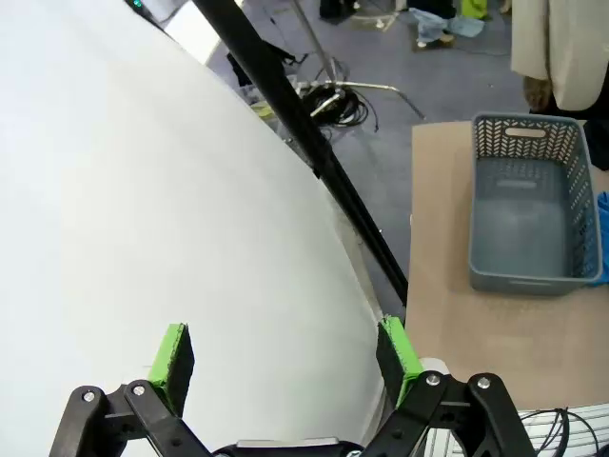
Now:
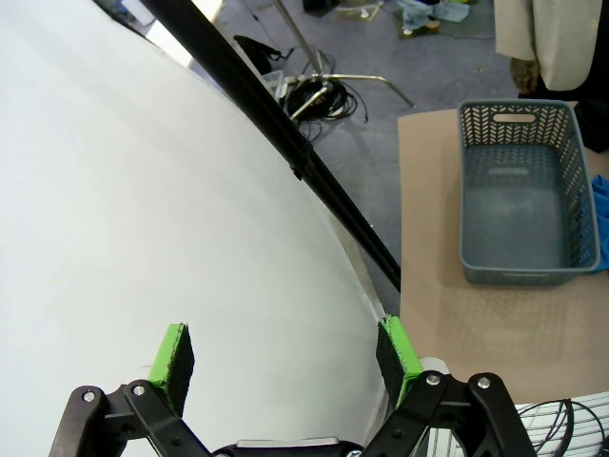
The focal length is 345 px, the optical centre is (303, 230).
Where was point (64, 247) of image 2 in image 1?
[84, 225]
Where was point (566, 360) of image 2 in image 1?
[565, 369]
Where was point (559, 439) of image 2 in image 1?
[554, 449]
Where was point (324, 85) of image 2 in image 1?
[337, 92]
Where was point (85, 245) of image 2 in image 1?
[104, 226]
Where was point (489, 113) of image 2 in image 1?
[502, 127]
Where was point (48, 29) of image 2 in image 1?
[75, 13]
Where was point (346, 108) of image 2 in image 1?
[357, 116]
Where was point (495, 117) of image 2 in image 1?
[507, 131]
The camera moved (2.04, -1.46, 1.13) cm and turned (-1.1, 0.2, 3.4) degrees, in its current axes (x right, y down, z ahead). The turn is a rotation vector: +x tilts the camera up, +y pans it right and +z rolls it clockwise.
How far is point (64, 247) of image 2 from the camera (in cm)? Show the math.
Match in image 1: (84, 225)
Lens distortion: too large to triangulate
Estimated depth ≈ 31.2 cm
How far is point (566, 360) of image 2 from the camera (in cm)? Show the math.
Match in image 1: (565, 369)
Lens distortion: too large to triangulate
Estimated depth ≈ 42.3 cm
